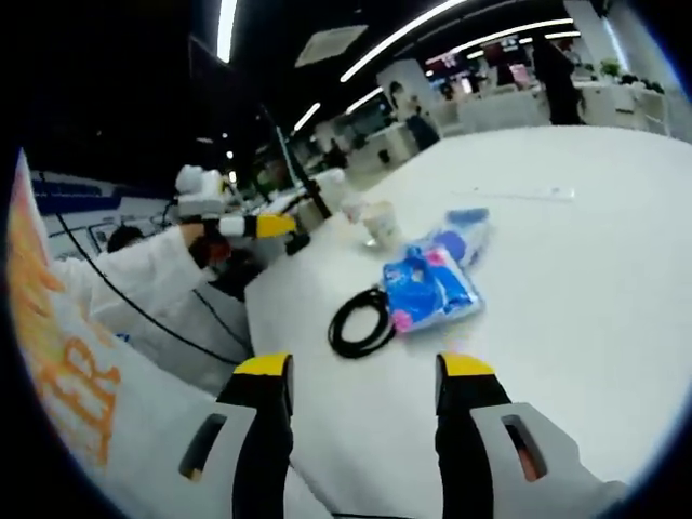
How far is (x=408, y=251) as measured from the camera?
0.323 meters

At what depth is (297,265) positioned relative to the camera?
644 mm

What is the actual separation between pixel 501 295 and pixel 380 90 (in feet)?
15.996

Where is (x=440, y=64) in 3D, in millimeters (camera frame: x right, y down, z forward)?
(1278, -2958, 2506)

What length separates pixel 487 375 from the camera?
72mm

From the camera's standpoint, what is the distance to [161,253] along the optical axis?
0.744 ft

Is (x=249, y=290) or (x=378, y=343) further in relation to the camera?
(x=249, y=290)

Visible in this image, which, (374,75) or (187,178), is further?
(374,75)

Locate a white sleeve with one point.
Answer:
(151, 287)

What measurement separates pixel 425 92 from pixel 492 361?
4.818 m

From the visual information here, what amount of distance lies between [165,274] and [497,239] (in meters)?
0.495

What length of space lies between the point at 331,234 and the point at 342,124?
4505mm

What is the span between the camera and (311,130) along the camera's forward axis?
4423 millimetres

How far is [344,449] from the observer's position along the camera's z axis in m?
0.176

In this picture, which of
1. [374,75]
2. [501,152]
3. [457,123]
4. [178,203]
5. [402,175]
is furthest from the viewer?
[374,75]

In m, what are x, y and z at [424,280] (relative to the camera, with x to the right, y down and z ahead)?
(0.084, 0.035, 0.286)

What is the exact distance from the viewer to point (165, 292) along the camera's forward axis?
236 millimetres

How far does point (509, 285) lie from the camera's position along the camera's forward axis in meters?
0.241
